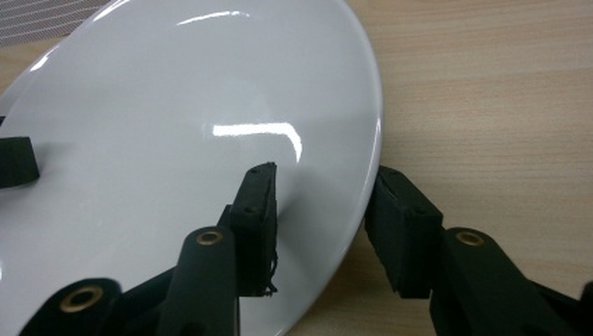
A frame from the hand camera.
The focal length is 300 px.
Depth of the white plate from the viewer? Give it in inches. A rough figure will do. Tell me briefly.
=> Roughly 6 inches from the viewpoint.
